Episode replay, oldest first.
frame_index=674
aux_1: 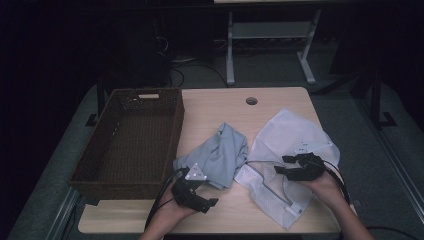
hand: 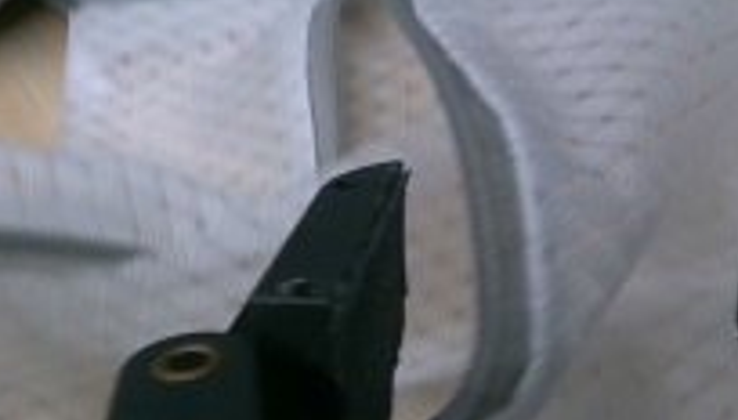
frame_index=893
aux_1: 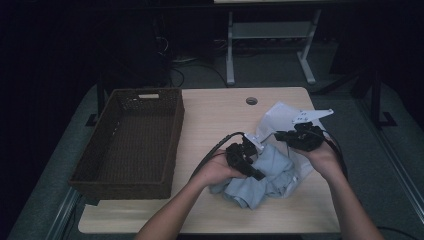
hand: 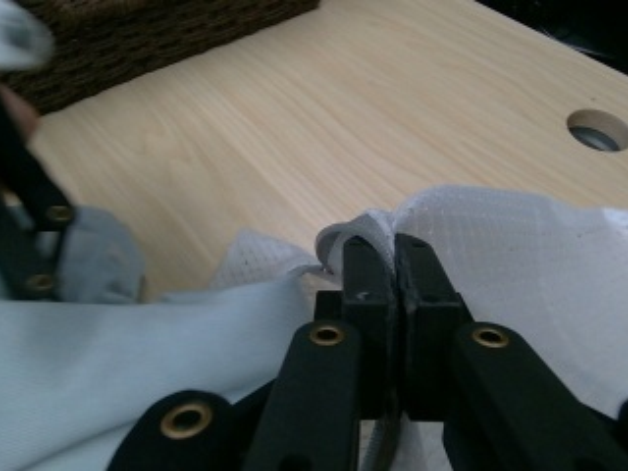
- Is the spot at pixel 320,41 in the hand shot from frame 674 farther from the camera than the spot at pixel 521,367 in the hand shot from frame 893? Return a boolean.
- true
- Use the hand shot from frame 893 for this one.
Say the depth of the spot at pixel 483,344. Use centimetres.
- 6.6 cm
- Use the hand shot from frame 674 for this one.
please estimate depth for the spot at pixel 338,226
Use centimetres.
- 8.7 cm
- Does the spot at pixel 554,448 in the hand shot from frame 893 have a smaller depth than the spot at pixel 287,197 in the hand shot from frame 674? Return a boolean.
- true
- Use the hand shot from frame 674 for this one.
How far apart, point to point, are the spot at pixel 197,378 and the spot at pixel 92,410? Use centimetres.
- 9.4 cm
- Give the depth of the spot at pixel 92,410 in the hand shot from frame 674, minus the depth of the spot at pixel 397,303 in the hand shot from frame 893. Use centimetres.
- 6.5 cm
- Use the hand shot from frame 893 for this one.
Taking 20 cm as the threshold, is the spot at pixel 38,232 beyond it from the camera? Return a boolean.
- false
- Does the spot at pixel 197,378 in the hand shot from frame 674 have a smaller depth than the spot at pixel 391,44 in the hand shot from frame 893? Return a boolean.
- true
